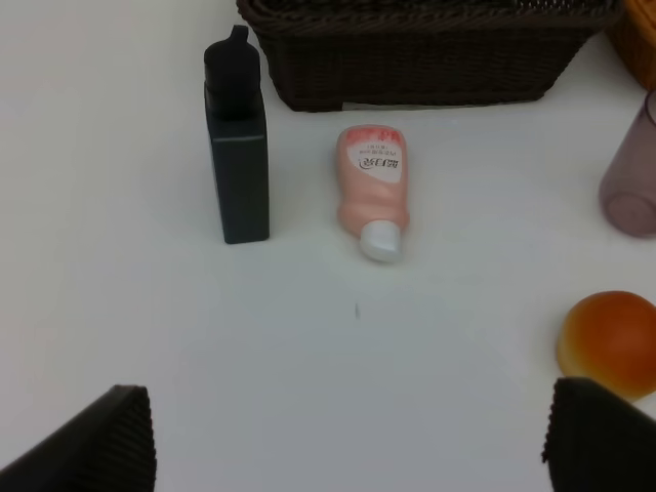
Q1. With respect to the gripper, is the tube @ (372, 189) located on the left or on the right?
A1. right

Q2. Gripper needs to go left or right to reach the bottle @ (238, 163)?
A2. left

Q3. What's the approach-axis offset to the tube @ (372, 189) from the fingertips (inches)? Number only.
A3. 12.8

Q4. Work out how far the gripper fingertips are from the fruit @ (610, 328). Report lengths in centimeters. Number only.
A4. 28.9

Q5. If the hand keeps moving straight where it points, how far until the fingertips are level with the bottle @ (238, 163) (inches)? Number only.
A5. 10.6

